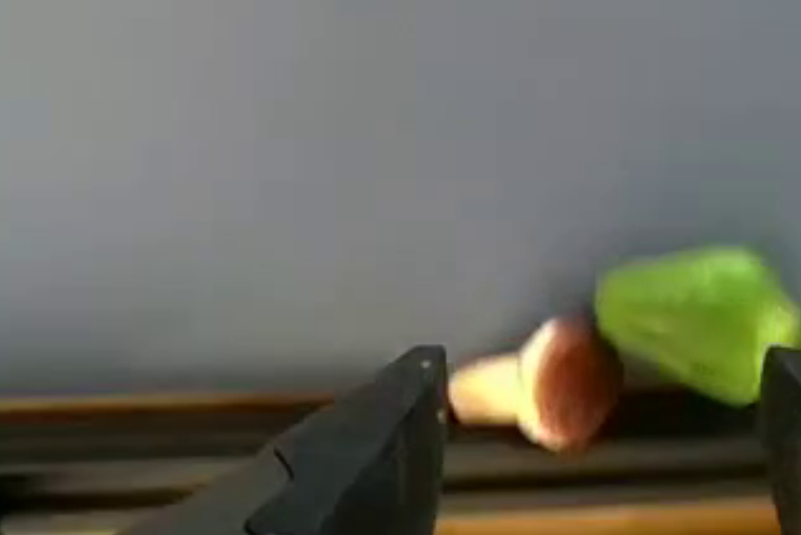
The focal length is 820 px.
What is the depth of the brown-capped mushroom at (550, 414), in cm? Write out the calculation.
Physical size ≈ 2.4 cm
Edges: (518, 351), (569, 451)
Apparent size = √((569 − 518)² + (451 − 351)²) = 112 px
Distance from the camera = focal length × physical size ÷ apparent size = 820 × 2.4 ÷ 112 = 17.6 cm
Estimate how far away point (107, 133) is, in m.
0.156
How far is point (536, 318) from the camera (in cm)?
18.3
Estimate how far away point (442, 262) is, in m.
0.175
